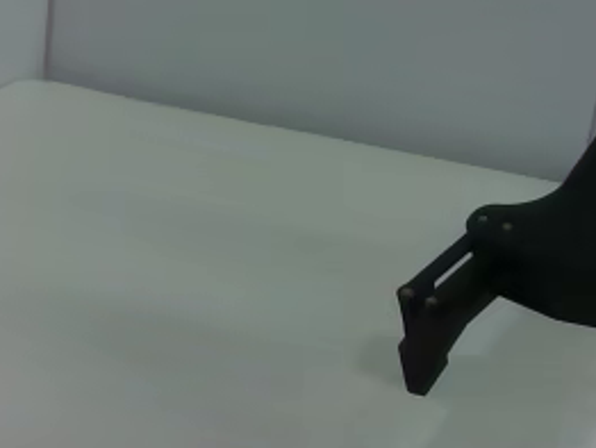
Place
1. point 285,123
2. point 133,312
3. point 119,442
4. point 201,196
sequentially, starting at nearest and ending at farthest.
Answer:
point 119,442
point 133,312
point 201,196
point 285,123

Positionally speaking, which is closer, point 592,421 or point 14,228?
point 592,421

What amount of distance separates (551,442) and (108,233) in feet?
0.843

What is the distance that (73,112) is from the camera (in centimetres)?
88.5

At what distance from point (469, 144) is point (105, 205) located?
269 mm

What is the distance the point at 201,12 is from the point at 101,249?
10.85 inches

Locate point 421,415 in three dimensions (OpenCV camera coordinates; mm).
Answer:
(51, 78, 567)

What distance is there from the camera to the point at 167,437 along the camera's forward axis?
0.517 m

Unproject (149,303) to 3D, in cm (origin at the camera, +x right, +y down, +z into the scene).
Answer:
(-6.8, 3.6, 62.9)

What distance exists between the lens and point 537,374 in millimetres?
621

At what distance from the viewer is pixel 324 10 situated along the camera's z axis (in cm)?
88.9

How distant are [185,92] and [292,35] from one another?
85 millimetres

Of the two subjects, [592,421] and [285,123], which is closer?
[592,421]

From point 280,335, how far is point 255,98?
0.330 metres

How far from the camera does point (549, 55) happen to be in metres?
0.867

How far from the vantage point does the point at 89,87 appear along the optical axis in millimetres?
945

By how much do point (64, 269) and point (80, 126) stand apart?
0.748ft

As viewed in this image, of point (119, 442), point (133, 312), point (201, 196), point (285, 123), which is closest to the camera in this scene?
point (119, 442)

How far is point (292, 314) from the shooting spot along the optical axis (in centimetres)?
63.9

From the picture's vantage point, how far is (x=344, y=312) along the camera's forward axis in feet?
2.136

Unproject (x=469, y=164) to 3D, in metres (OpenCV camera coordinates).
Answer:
(0.111, -0.038, 0.900)

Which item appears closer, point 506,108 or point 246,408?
point 246,408

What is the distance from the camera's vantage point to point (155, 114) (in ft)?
2.971
